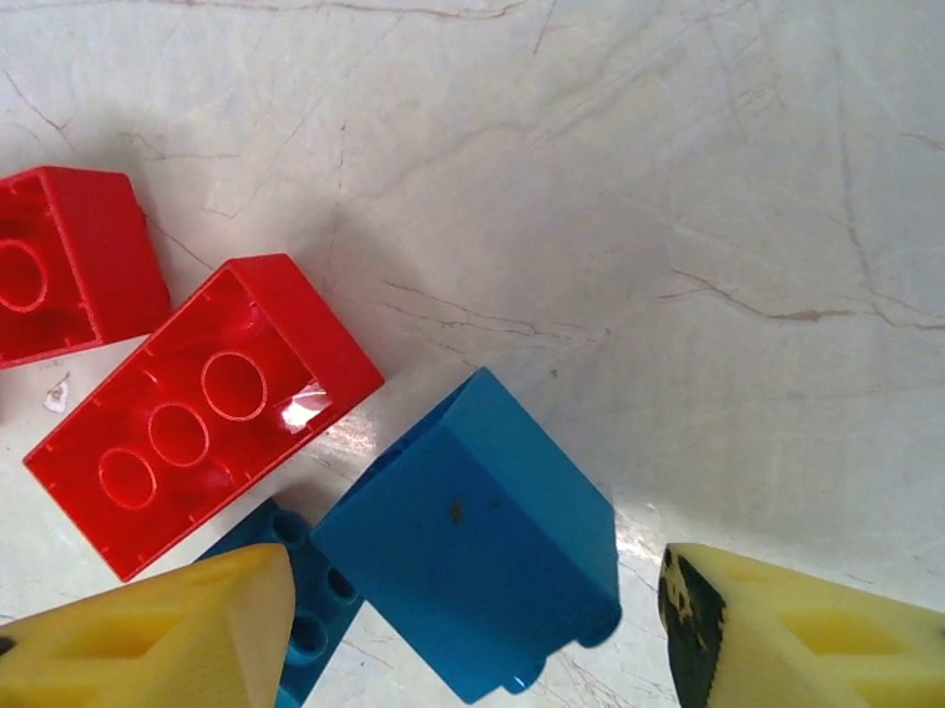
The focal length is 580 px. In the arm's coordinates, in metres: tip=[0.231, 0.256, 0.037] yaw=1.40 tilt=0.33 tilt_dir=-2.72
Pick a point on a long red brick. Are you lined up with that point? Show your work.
Long red brick: pixel (192, 443)
Going straight down, the gripper lands at: (474, 574)
Offset right in the picture: about -0.055 m
Offset up in the picture: about 0.017 m
Picture right, in the arm's axes = (cos(yaw), sin(yaw)) = (cos(1.40), sin(1.40)) = (0.170, 0.985)
Picture up, in the arm's axes = (-sin(yaw), cos(yaw)) = (-0.985, 0.170)
Move = offset right * picture right + offset up * picture up = -0.055 * (0.170, 0.985) + 0.017 * (-0.985, 0.170) = (-0.026, -0.051) m
Target = tip + move = (0.231, 0.256) + (-0.026, -0.051) = (0.205, 0.205) m
Distance to move = sqrt((-0.026)^2 + (-0.051)^2) = 0.057 m
Lined up (within 0.02 m)? 0.057 >= 0.02, so no
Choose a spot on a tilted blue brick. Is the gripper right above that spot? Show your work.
Tilted blue brick: pixel (473, 553)
Going straight down, the gripper lands at: (474, 574)
Offset right in the picture: about 0.001 m
Offset up in the picture: about 0.007 m
Picture right, in the arm's axes = (cos(yaw), sin(yaw)) = (cos(1.40), sin(1.40)) = (0.170, 0.985)
Picture up, in the arm's axes = (-sin(yaw), cos(yaw)) = (-0.985, 0.170)
Move = offset right * picture right + offset up * picture up = 0.001 * (0.170, 0.985) + 0.007 * (-0.985, 0.170) = (-0.007, 0.002) m
Target = tip + move = (0.231, 0.256) + (-0.007, 0.002) = (0.224, 0.258) m
Distance to move = sqrt((-0.007)^2 + 0.002^2) = 0.007 m
Lined up (within 0.02 m)? 0.007 < 0.02, so yes
